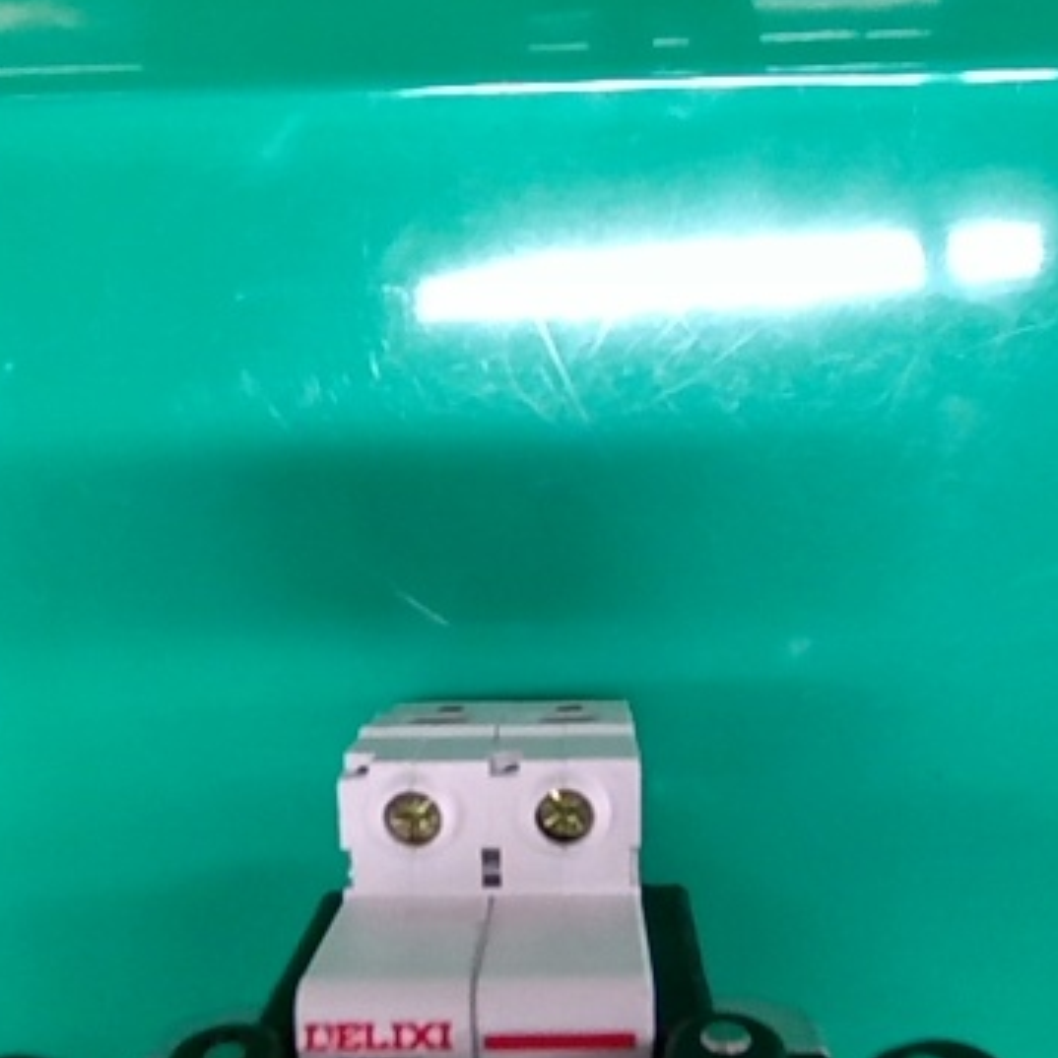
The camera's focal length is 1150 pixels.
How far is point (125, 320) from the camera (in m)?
0.17
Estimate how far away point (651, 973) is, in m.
0.12
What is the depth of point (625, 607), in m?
0.18
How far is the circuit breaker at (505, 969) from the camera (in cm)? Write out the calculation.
Actual size ≈ 3.6 cm
Edge pixels: (308, 969), (648, 969)
Size in pixels = 648 - 308 = 340 px
Distance = focal length · actual size / size in pixels = 1150 · 3.6 / 340 = 12.2 cm
